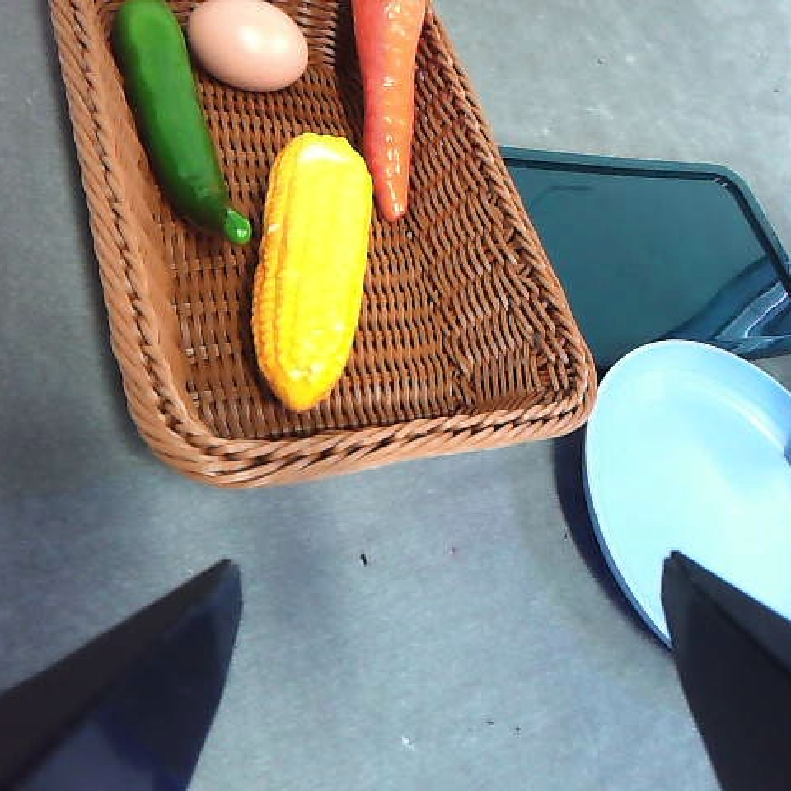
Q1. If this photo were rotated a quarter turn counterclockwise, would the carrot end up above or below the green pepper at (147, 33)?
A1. above

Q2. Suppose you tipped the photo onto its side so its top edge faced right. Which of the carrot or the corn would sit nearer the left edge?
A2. the corn

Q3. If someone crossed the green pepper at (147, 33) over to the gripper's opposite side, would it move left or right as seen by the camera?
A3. right

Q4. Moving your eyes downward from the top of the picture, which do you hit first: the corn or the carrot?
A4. the carrot

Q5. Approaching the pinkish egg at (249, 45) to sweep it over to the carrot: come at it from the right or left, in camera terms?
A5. left

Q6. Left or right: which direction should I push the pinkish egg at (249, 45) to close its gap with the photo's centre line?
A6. right

